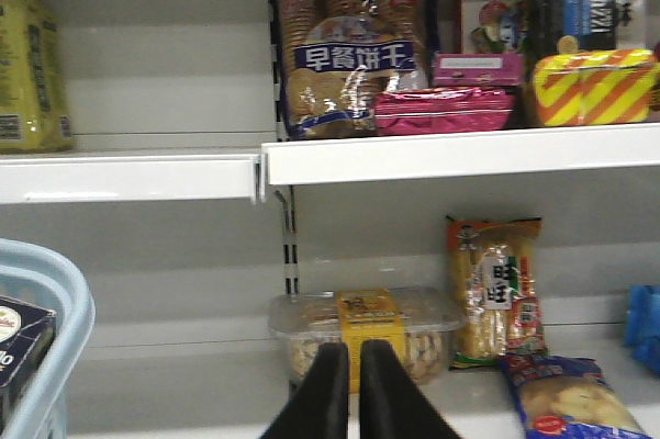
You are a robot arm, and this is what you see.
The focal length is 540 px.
Would a 10 inches advance of the TCP along its approach vector fall short of the box at x=21, y=340? Write 1 for yes and 0 for no. 0
Which way is the box at x=21, y=340 from the gripper, left or right? Left
